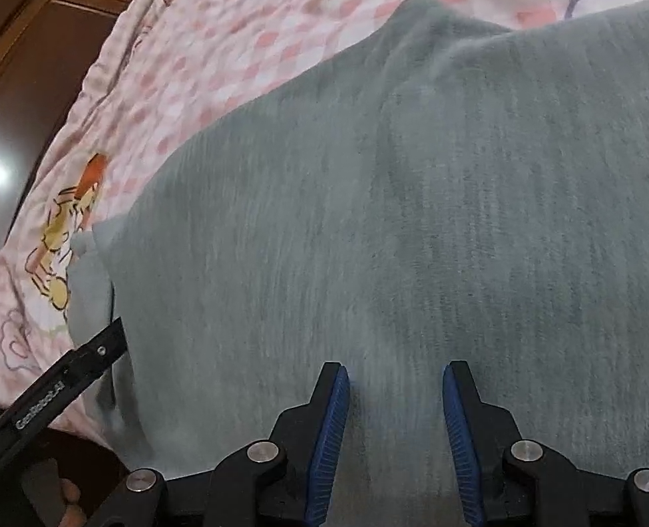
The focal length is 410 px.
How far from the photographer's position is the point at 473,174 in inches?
4.53

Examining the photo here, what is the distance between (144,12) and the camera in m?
0.665

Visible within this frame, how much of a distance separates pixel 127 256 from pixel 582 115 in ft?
0.691

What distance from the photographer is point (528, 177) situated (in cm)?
10.2

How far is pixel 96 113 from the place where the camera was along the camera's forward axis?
597 millimetres

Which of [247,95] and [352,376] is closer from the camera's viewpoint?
[352,376]

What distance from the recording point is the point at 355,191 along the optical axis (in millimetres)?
147

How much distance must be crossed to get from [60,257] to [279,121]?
418 millimetres

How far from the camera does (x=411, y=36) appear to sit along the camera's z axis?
13.7cm

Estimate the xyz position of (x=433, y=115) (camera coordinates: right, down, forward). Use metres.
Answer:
(0.035, -0.050, 0.128)

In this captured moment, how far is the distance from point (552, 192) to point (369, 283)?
64 mm

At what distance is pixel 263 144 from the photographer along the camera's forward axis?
0.179m

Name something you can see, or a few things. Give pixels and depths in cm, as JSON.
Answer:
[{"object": "pants", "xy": [530, 222], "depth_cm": 9.9}]

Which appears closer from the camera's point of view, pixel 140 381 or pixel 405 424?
pixel 405 424

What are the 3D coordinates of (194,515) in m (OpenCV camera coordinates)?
(-0.028, 0.048, 0.067)

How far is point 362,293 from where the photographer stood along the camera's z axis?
0.132 metres

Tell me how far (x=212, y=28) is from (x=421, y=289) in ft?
1.365

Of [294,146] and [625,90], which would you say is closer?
[625,90]
